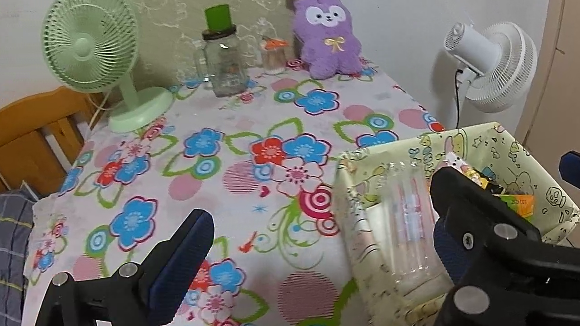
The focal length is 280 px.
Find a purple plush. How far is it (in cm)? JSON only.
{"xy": [327, 34], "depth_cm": 56.5}
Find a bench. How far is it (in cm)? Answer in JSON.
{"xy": [229, 162], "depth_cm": 39.0}
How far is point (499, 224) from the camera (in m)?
0.061
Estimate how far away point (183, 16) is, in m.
0.555
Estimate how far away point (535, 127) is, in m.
1.017
